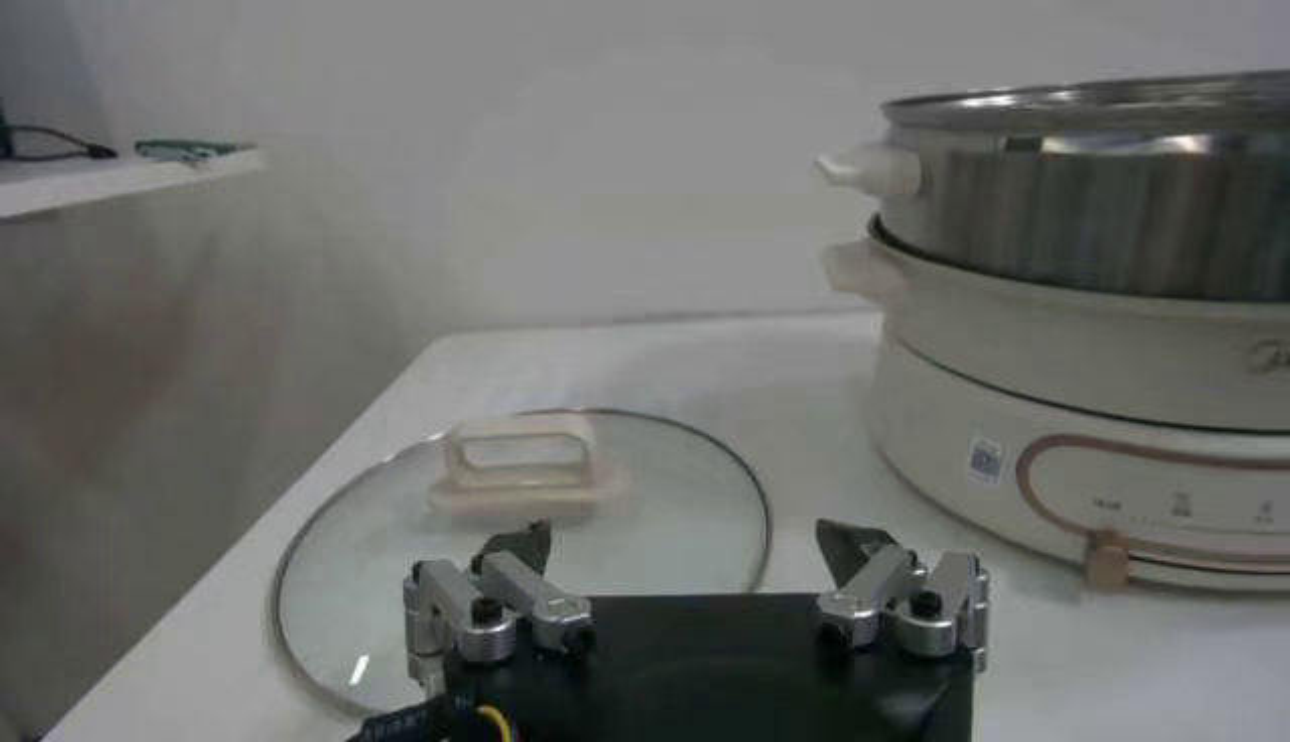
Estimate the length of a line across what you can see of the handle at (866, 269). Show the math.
Real size ≈ 2.9 cm
Edges: (847, 292), (882, 253)
Size in the image = sqrt((882 - 847)^2 + (292 - 253)^2) = 52 px
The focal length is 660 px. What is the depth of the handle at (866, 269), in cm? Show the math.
Depth = focal length * real size / size in the image = 660 * 2.9 / 52 = 36.8 cm
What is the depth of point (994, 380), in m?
0.321
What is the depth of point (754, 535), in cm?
37.6
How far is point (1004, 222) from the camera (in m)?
0.289
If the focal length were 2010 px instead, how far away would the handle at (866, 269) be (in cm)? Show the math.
Depth = focal length * real size / size in the image = 2010 * 2.9 / 52 = 112.1 cm
